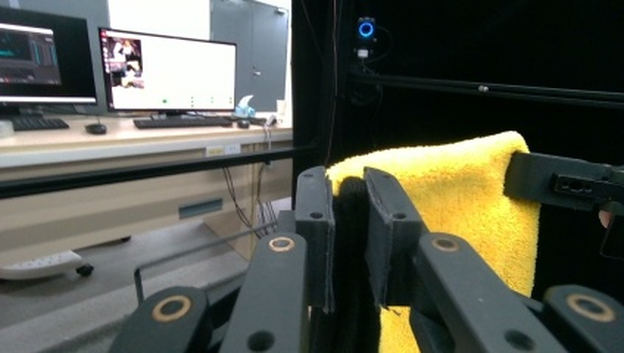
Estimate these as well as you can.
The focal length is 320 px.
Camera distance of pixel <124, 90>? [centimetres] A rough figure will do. 149 cm from the camera.
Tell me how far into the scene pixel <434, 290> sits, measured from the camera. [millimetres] It's roughly 61 mm from the lens.
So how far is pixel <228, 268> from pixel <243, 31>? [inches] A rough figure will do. Estimated: 144 in.
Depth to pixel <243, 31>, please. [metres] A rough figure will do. Pixel <243, 31> sits about 4.37 m away.
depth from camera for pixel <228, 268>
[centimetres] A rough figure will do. It's about 173 cm away.
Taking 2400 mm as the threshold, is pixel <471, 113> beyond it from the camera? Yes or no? No.
